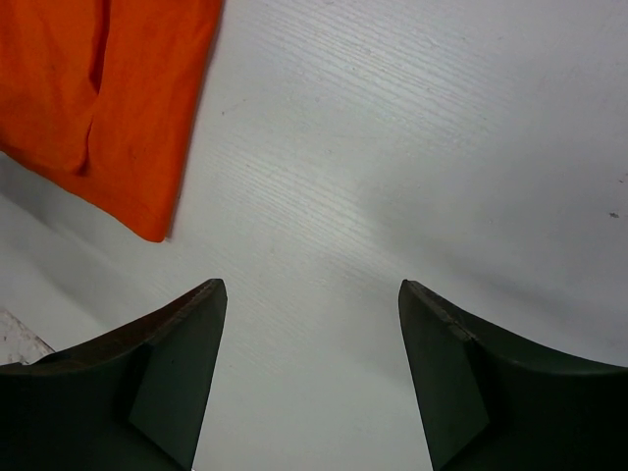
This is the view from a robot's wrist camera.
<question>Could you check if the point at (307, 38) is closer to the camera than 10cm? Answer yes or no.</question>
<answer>no</answer>
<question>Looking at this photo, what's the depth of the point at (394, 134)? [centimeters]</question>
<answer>20.6cm</answer>
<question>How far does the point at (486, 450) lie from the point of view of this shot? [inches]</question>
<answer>2.9in</answer>
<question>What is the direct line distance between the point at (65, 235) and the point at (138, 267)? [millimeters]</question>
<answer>84mm</answer>
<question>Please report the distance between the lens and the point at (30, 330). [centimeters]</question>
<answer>38.1cm</answer>
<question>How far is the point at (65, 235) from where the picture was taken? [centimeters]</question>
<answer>32.9cm</answer>
